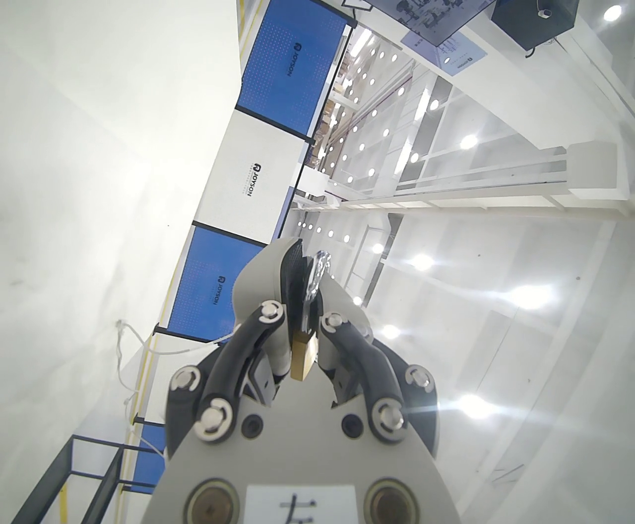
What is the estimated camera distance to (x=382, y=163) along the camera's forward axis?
10.290m

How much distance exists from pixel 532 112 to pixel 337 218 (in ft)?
34.151

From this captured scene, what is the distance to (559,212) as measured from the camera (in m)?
4.225

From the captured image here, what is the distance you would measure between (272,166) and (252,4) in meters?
1.543

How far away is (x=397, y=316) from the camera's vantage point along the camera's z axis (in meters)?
8.533

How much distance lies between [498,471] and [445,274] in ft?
15.745

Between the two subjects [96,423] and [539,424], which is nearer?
[96,423]

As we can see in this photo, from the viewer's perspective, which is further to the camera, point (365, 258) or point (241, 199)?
point (365, 258)

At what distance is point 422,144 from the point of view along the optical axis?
8.577 m

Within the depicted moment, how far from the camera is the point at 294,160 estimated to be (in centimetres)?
282.9

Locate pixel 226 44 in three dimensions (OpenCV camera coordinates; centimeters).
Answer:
(-11.1, -29.7, 30.6)

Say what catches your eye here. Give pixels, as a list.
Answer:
- lock (302,357)

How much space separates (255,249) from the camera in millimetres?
3037

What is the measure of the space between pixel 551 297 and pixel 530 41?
181.39 inches

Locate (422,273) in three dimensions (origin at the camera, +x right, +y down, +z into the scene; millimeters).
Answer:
(3790, 377, 7839)

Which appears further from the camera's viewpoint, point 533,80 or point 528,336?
point 528,336

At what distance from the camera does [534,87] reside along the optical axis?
7.828 ft

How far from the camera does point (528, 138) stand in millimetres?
3216
